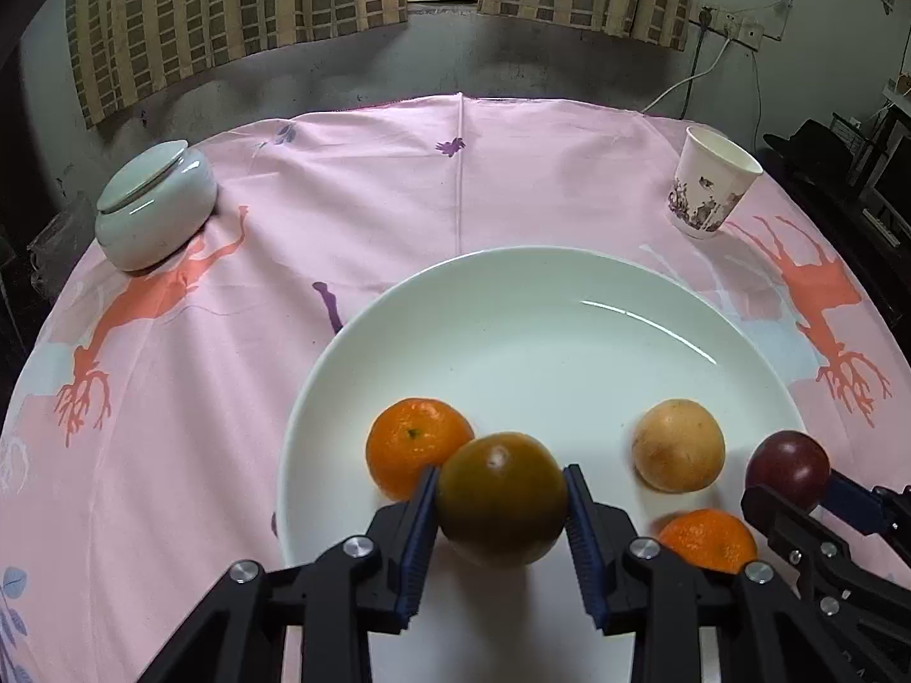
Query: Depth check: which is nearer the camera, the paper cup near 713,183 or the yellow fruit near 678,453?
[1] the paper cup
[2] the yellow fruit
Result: [2]
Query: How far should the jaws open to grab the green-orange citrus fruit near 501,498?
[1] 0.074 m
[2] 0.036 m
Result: [2]
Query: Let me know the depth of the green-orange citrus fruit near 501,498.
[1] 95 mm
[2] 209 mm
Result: [1]
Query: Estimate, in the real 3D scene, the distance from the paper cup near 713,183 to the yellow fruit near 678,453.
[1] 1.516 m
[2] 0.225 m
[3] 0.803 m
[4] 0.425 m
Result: [2]
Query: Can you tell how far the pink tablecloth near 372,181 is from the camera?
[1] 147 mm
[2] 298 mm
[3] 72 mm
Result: [2]
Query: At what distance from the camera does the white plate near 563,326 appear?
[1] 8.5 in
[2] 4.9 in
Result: [1]
